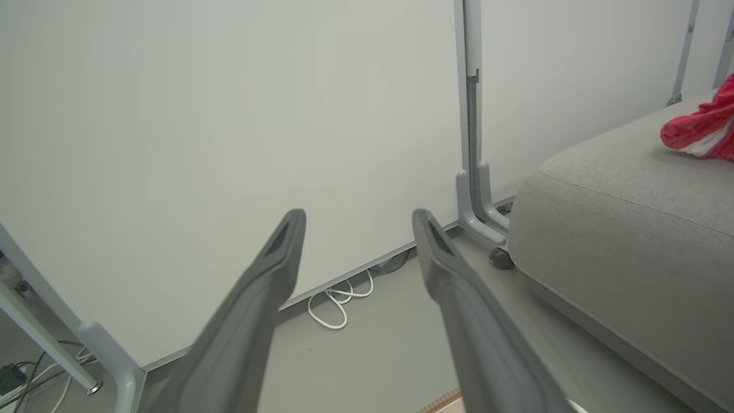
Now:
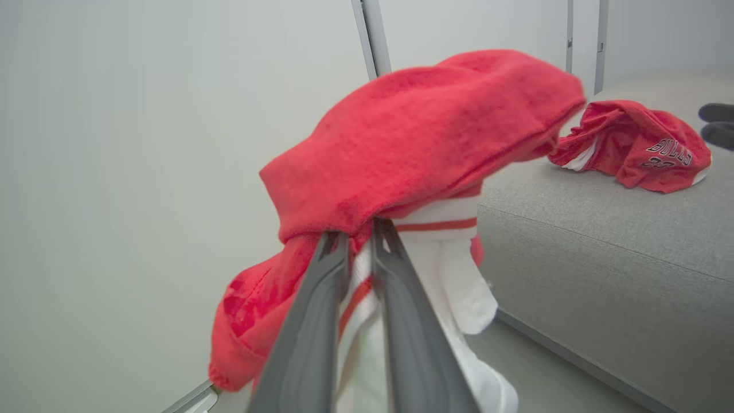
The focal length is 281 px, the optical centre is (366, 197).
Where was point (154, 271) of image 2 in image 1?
[229, 203]
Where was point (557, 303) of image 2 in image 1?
[648, 301]
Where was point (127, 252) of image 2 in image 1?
[208, 181]
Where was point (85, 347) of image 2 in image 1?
[162, 262]
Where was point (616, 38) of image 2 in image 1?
out of view
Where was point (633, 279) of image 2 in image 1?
out of view
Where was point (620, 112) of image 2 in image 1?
out of view
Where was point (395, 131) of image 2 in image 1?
moved
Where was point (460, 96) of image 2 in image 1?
moved
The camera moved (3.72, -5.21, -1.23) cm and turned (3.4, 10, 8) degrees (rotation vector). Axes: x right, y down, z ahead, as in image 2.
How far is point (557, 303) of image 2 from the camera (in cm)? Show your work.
Match in image 1: (648, 301)
Lens distortion: too large to triangulate
Estimated depth ≈ 44.0 cm
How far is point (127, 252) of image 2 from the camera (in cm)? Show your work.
Match in image 1: (208, 181)
Lens distortion: too large to triangulate
Estimated depth ≈ 50.0 cm
